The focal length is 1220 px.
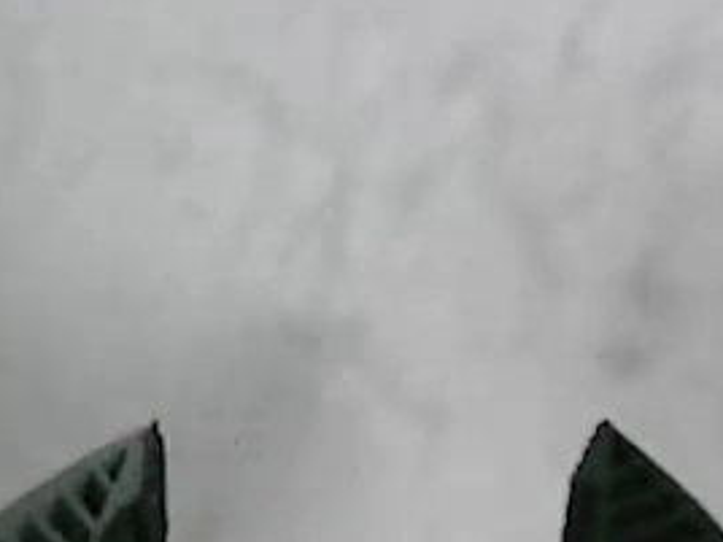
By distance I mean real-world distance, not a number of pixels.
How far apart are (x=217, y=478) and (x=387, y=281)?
0.118 feet

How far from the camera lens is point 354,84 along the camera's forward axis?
7.17 inches

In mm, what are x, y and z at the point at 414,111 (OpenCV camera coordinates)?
(8, -23, 181)

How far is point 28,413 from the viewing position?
16.8cm

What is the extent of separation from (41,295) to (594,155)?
8.1 centimetres

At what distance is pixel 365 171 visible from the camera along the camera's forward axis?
17.8cm

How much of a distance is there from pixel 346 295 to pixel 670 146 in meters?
0.050

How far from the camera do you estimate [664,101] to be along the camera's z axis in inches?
7.12

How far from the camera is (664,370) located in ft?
0.558

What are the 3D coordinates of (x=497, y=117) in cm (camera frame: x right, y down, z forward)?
(2.0, -2.2, 18.0)

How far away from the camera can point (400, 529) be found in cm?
16.4

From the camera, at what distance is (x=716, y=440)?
16.8 cm

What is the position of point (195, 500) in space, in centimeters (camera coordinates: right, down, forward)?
(-2.2, 3.1, 16.5)

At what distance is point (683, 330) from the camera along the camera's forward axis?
172 mm

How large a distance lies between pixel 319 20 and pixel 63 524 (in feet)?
0.326

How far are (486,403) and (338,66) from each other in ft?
0.177

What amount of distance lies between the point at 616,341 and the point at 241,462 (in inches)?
2.09

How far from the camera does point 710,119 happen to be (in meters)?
0.180
